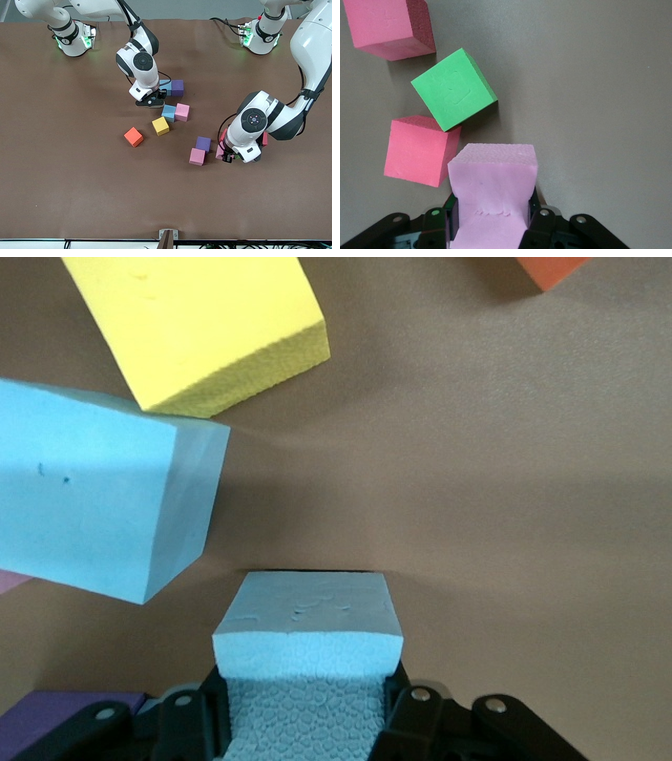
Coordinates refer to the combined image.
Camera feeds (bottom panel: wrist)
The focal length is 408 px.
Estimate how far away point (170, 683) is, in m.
0.199
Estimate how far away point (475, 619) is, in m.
0.192
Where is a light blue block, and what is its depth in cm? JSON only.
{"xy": [308, 649], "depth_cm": 12.4}
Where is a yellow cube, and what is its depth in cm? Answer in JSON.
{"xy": [198, 325], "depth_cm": 11.4}
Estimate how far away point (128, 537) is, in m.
0.127
